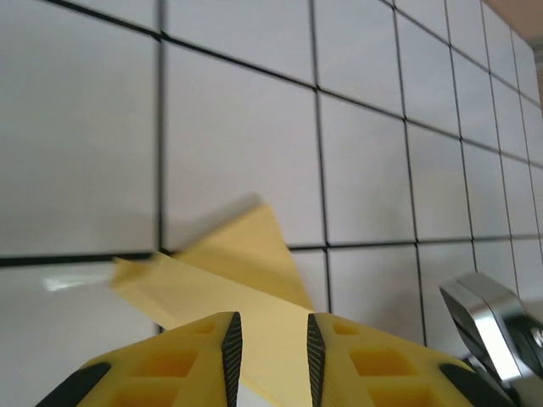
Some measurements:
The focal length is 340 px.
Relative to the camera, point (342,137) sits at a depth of 22.2 cm.
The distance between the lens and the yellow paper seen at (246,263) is 16.6 cm.
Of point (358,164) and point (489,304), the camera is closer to point (489,304).
